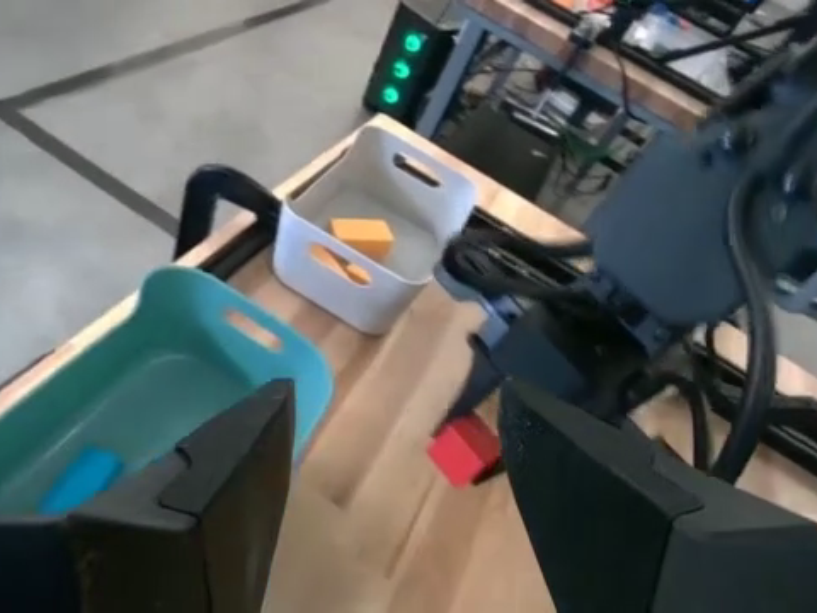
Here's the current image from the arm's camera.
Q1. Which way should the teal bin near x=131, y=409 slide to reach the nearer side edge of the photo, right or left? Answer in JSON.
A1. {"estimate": "left"}

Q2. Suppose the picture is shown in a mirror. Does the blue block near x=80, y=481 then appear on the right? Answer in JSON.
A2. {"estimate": "yes"}

